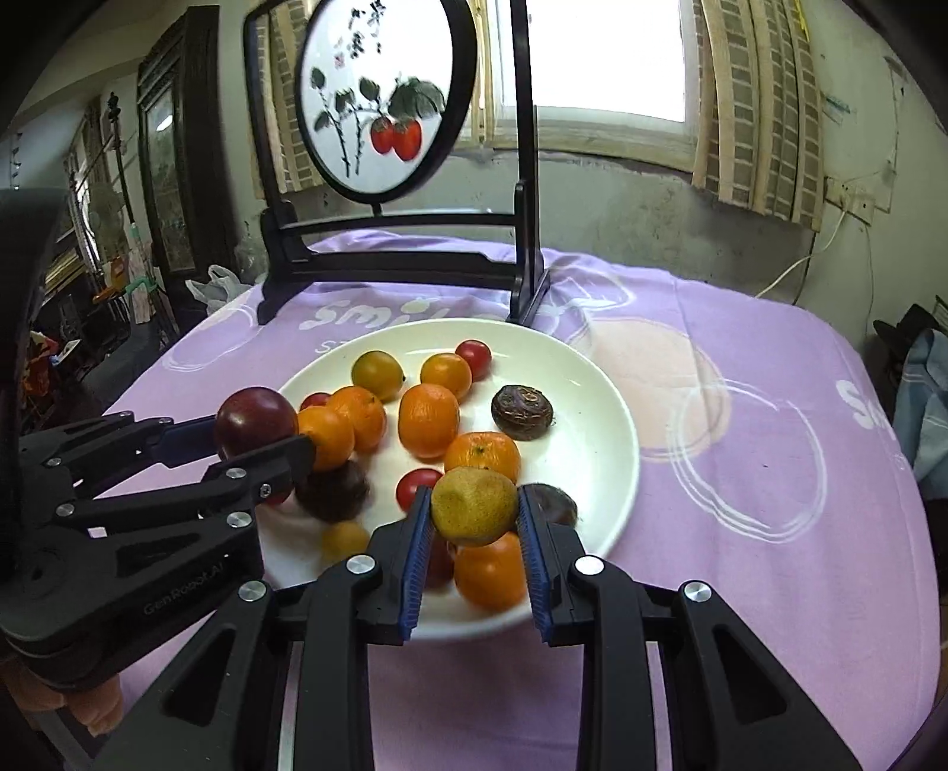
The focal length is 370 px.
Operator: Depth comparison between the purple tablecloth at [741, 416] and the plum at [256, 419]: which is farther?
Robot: the purple tablecloth
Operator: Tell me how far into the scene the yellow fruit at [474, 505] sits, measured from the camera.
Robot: 10.5 centimetres
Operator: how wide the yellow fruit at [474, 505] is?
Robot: 2.7 centimetres
